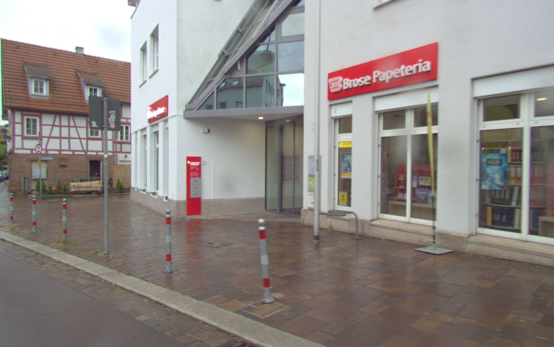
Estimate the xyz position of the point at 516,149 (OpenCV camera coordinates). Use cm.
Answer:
(406, -40, 648)

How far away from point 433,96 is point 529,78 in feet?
5.21

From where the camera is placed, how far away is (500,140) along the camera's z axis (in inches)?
263

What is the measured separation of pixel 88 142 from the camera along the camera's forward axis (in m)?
26.5

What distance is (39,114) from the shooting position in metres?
24.5

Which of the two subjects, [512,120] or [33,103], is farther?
[33,103]

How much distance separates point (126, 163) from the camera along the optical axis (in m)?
29.6

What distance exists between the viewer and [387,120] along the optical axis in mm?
8261

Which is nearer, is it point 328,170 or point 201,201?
point 328,170

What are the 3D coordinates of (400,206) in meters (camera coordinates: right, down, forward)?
(2.82, 0.74, 8.66)

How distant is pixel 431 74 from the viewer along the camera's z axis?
23.1ft

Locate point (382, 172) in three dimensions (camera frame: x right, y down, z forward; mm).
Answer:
(2309, -11, 8296)

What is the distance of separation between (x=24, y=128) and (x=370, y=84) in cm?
2431

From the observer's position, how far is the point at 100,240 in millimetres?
26917

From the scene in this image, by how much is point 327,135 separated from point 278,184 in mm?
4356

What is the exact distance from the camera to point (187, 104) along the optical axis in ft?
37.7

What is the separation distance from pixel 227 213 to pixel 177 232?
68.2 inches

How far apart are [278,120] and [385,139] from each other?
4.82m

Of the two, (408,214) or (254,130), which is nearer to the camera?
(408,214)

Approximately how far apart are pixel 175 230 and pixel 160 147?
4.15 meters

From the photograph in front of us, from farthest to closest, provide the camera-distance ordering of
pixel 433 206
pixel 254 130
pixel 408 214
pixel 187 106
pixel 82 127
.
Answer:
pixel 82 127
pixel 254 130
pixel 187 106
pixel 408 214
pixel 433 206

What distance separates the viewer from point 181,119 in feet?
37.5

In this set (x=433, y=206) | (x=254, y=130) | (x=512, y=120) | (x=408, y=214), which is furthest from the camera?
(x=254, y=130)
